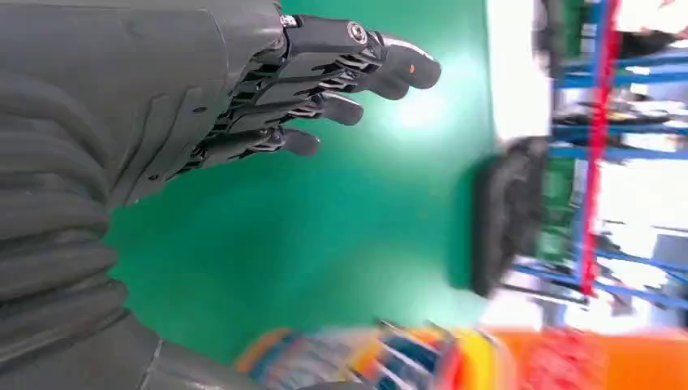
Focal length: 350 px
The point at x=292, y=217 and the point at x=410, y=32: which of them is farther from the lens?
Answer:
the point at x=410, y=32
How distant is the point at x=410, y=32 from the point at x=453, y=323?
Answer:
42.2 cm
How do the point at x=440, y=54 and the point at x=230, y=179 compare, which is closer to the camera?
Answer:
the point at x=230, y=179
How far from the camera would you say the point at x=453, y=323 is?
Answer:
53.3 cm
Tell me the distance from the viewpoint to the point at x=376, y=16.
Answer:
26.5 cm
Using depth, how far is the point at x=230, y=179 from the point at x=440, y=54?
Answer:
26.6 cm
